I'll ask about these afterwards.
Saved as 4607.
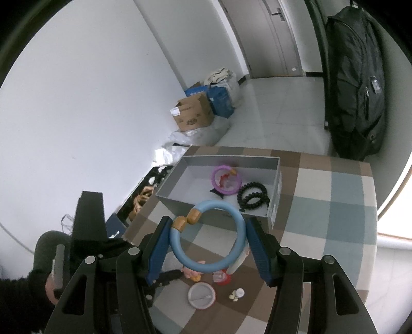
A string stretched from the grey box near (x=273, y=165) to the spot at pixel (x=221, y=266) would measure seventeen centimetres.
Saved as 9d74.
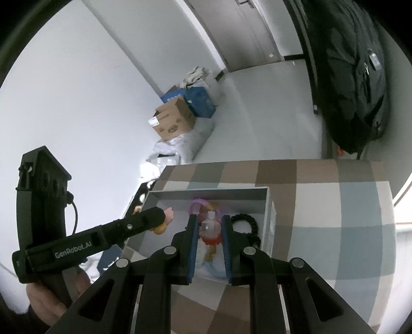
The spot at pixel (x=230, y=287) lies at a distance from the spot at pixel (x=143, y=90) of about one hundred thirty-one centimetres.
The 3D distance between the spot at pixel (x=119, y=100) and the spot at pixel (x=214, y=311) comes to one hundred twenty-one centimetres.
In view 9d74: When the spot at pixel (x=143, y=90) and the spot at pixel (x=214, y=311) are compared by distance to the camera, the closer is the spot at pixel (x=214, y=311).
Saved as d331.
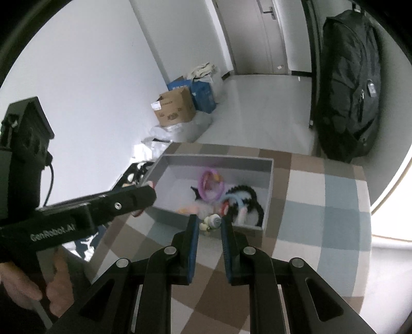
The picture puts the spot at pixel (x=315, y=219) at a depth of eighteen centimetres.
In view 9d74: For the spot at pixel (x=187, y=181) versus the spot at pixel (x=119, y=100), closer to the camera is the spot at pixel (x=187, y=181).
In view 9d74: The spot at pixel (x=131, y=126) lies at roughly ninety-nine centimetres from the camera.
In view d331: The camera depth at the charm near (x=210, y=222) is twelve centimetres.
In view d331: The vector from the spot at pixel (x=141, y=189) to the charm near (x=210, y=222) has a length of six centimetres.
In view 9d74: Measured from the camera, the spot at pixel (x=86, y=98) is sixty-eight centimetres away.
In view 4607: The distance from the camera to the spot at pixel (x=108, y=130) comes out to eighty-four centimetres.
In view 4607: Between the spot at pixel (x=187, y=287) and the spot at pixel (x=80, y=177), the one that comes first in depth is the spot at pixel (x=187, y=287).
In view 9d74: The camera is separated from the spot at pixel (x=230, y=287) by sixteen centimetres.
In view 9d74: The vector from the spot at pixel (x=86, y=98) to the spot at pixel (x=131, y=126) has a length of forty-one centimetres.
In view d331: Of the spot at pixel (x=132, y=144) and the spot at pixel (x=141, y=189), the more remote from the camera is the spot at pixel (x=132, y=144).
